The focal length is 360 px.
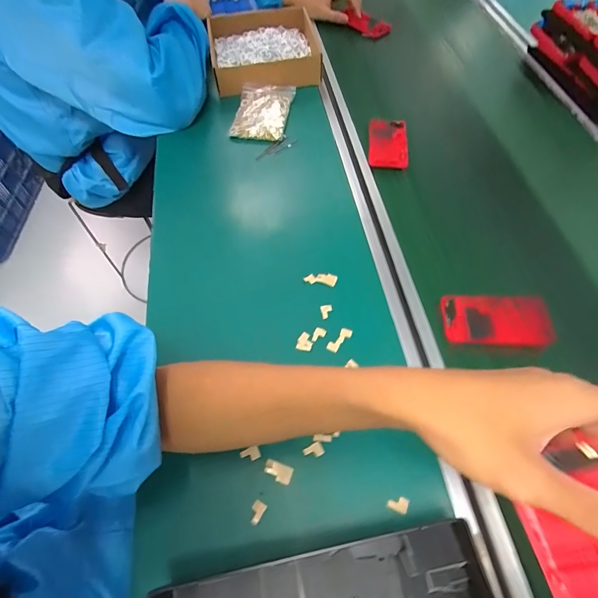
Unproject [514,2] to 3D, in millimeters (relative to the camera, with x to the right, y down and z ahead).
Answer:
(669, -921, 1121)

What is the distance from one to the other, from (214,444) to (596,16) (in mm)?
957

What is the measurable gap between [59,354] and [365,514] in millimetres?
295

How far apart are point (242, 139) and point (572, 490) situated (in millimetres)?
627

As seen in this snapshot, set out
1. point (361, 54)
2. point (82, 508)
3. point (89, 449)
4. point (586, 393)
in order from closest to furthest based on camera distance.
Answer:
point (586, 393)
point (89, 449)
point (82, 508)
point (361, 54)

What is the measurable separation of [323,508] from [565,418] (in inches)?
9.17

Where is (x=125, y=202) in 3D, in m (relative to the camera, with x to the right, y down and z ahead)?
(-0.432, -0.241, 0.897)

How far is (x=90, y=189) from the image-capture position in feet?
2.561

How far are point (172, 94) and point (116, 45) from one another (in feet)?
0.309

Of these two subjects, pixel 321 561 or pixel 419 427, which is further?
pixel 321 561

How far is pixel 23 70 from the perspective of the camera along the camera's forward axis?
59.3 cm

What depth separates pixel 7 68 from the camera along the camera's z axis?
1.954ft

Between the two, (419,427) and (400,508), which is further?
(400,508)

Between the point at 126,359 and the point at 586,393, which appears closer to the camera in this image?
the point at 586,393

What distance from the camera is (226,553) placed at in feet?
1.066

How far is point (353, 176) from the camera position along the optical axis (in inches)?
22.18

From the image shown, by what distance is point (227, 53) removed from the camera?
70.9cm

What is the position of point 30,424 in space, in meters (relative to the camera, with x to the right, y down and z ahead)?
(-0.173, 0.081, 0.233)

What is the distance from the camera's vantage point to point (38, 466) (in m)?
0.249

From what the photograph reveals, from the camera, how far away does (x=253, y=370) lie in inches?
11.44

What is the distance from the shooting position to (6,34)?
548mm

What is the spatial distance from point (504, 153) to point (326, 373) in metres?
0.721

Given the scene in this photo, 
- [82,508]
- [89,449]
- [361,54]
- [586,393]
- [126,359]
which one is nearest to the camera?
[586,393]
